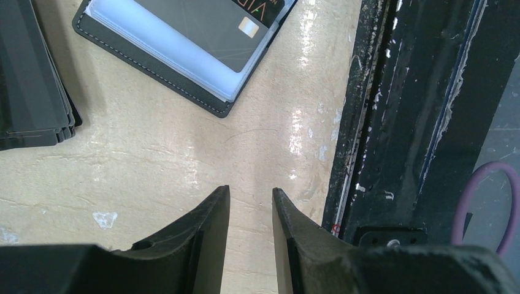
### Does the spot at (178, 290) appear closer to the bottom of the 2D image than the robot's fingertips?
Yes.

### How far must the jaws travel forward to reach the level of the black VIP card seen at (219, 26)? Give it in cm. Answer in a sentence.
Only counting the approach direction, the black VIP card seen at (219, 26) is forward of the fingertip plane by 8.4 centimetres.

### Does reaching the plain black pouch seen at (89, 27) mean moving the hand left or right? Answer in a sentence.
Relative to my fingers, the plain black pouch seen at (89, 27) is on my left.

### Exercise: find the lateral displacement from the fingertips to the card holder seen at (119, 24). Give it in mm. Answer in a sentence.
The lateral shift required before the jaws line up with the card holder seen at (119, 24) is 75 millimetres to the left.

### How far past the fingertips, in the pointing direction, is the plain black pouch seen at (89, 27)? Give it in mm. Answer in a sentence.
The remaining forward travel before the fingers are even with the plain black pouch seen at (89, 27) is 70 millimetres.

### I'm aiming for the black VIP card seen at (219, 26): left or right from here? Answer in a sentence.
Measured against the claw, the black VIP card seen at (219, 26) lies left.

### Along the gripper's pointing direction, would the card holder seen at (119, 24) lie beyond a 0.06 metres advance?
yes

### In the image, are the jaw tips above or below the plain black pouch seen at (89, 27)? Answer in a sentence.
The jaw tips appear below the plain black pouch seen at (89, 27) in the image.

